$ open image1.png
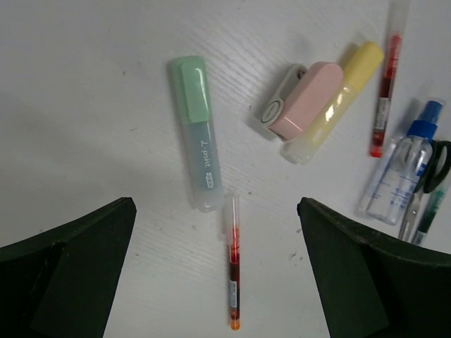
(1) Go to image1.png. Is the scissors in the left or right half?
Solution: right
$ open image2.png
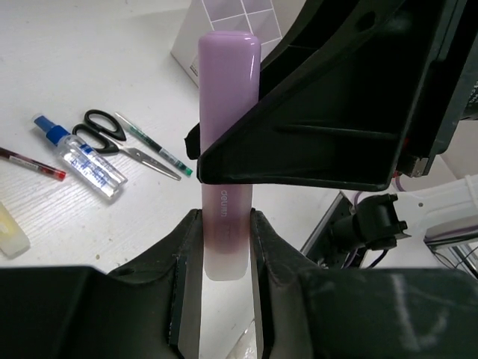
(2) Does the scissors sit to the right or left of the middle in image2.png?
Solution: left
